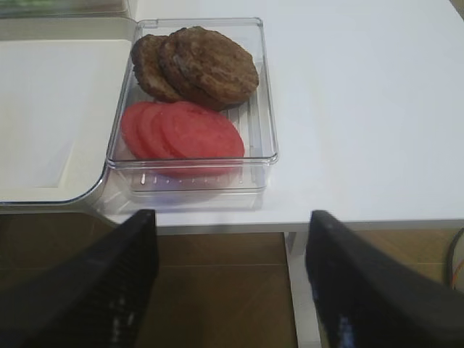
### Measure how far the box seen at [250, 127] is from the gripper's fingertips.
About 24.1 cm.

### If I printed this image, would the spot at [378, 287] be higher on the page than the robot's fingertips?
No.

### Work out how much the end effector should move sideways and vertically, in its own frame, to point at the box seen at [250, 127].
Right by 1.8 cm, down by 2.9 cm.

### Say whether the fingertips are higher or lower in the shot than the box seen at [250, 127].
Lower.

